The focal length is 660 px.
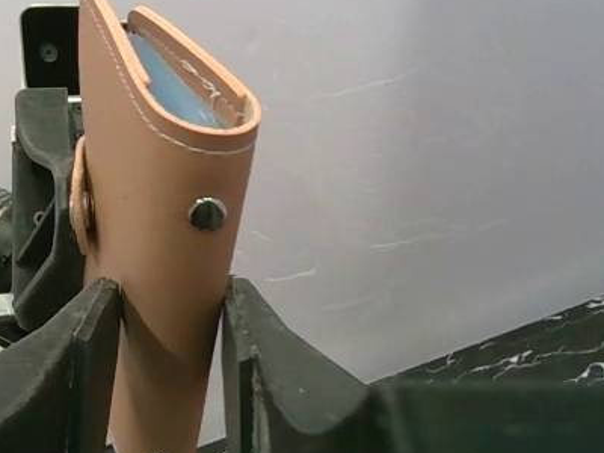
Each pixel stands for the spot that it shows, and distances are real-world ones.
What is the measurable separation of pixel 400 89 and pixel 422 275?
0.229m

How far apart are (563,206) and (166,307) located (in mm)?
786

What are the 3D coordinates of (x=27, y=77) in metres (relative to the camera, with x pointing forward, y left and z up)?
(0.288, 0.127, 0.069)

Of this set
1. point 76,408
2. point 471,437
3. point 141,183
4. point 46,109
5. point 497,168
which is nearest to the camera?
point 471,437

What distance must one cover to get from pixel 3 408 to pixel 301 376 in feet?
0.123

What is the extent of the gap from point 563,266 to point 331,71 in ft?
1.277

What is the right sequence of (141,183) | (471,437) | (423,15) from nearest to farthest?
(471,437) < (141,183) < (423,15)

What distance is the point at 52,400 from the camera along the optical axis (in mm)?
79

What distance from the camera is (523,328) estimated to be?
31.93 inches

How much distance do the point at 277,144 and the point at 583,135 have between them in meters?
0.360

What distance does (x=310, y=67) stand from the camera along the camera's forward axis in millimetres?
714

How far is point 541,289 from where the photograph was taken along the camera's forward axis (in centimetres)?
86.9

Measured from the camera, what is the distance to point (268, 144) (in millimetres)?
733

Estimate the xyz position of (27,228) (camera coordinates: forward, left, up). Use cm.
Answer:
(23.3, 10.3, -0.1)

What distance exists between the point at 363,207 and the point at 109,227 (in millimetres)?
649

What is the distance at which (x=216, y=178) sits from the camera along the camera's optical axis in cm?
11.2

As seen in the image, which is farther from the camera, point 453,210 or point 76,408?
point 453,210

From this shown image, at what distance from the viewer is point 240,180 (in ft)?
0.377

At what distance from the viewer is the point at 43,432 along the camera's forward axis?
0.072m

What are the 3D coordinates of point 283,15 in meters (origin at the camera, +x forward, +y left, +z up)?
(0.691, 0.022, 0.222)

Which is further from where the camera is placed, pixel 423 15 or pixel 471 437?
pixel 423 15

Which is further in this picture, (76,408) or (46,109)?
(46,109)

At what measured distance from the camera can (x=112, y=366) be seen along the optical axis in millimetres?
129
